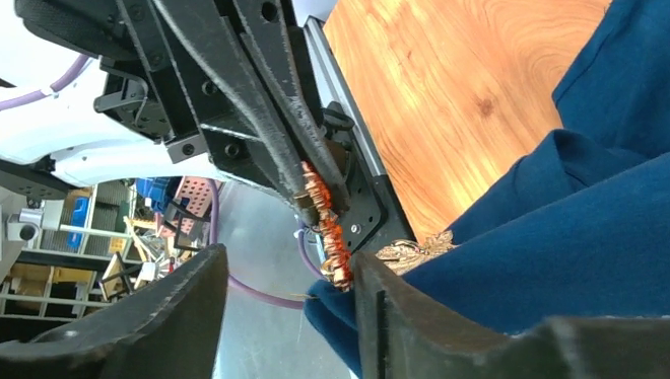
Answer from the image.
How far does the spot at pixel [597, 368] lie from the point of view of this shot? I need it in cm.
roughly 3.3 centimeters

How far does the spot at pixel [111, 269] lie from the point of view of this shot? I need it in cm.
roughly 300.8 centimeters

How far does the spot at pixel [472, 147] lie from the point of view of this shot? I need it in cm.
roughly 35.9 centimeters

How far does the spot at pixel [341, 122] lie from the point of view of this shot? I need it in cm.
roughly 51.0 centimeters

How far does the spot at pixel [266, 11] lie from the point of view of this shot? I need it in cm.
roughly 16.9 centimeters

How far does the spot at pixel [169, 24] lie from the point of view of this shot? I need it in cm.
roughly 17.1 centimeters

